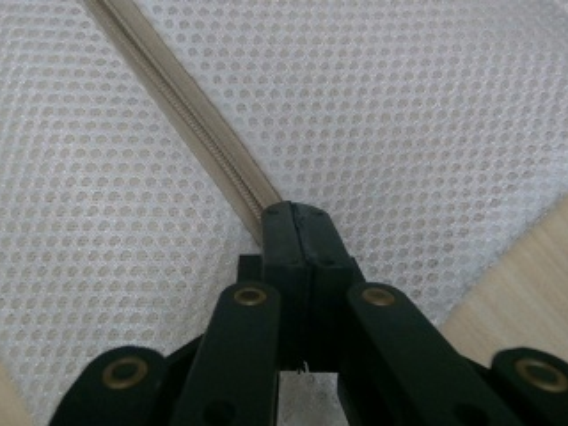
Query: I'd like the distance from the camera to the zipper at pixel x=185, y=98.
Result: 9.8 cm
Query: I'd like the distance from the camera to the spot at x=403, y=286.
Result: 9.8 cm
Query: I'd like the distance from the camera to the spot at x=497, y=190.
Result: 10.0 cm
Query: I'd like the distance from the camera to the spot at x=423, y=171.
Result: 10.2 cm
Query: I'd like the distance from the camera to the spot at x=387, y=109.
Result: 10.6 cm
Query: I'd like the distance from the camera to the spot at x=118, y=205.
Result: 9.2 cm
